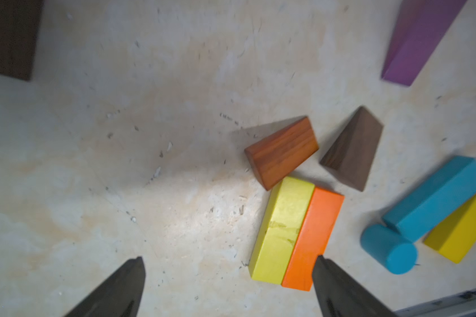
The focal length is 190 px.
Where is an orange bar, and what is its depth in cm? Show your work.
Pixel: (325, 204)
Edge pixels: (294, 288), (330, 191)
Span in the image = sqrt((330 - 294)**2 + (288 - 191)**2) = 103 px
Actual span ~ 8.5 cm
Depth = focal length * actual span / span in the image = 190 * 8.5 / 103 = 15.7 cm
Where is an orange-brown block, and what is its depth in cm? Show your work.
Pixel: (276, 155)
Edge pixels: (274, 133), (294, 169)
Span in the image = sqrt((294 - 274)**2 + (169 - 133)**2) = 41 px
Actual span ~ 3.0 cm
Depth = focal length * actual span / span in the image = 190 * 3.0 / 41 = 13.9 cm
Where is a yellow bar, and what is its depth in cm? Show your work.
Pixel: (293, 191)
Edge pixels: (261, 280), (296, 179)
Span in the image = sqrt((296 - 261)**2 + (280 - 179)**2) = 107 px
Actual span ~ 8.6 cm
Depth = focal length * actual span / span in the image = 190 * 8.6 / 107 = 15.3 cm
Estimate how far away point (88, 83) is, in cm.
13.4
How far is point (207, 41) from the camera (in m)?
0.138
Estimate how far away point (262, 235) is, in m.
0.160
